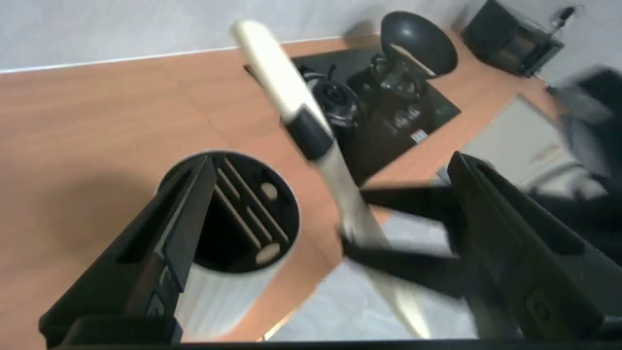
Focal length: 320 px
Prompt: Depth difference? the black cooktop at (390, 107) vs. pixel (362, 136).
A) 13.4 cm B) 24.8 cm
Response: A

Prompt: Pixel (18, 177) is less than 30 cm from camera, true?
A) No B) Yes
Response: A

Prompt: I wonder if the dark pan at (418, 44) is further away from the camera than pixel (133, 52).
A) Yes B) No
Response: A

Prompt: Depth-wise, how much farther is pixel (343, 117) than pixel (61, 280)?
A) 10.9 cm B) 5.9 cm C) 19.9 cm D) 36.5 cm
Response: D

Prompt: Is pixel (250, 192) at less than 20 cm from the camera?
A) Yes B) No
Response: B

